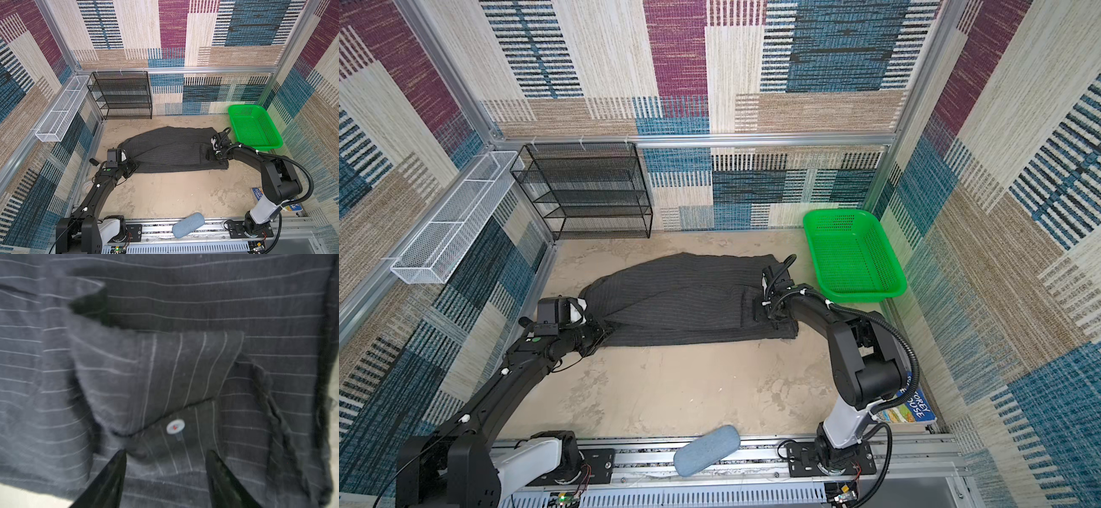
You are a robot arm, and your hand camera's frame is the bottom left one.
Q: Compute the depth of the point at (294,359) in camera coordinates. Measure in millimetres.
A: 104 millimetres.
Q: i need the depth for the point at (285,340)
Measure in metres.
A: 0.104 metres.
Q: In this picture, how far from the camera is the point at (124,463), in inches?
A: 3.6 inches.
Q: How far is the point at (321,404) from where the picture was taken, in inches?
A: 4.1 inches.
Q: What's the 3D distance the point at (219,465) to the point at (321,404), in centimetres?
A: 8.8 centimetres.
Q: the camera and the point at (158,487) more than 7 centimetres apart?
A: Yes.
